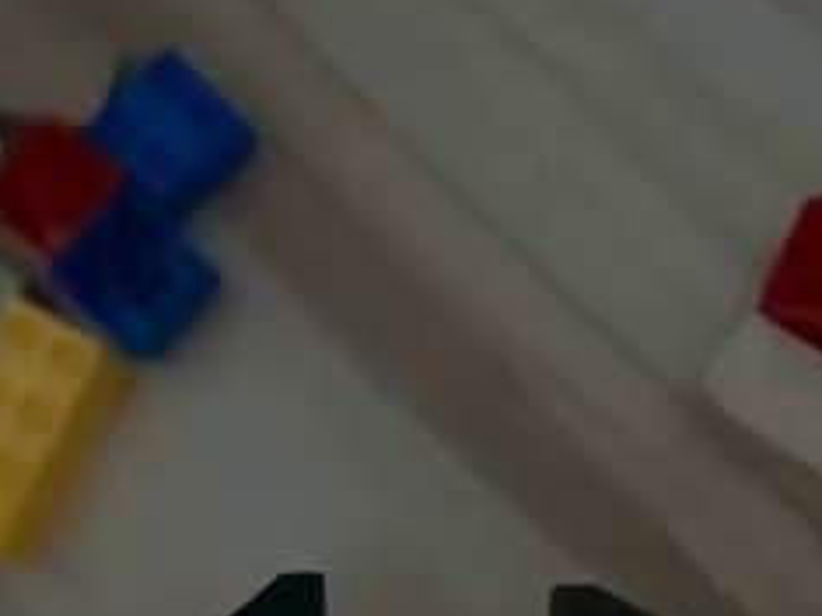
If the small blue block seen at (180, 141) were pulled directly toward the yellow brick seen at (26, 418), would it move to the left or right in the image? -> left
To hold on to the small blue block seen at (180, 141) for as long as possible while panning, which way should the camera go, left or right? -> left
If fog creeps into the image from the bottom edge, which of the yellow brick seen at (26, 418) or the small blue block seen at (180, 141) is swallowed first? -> the yellow brick
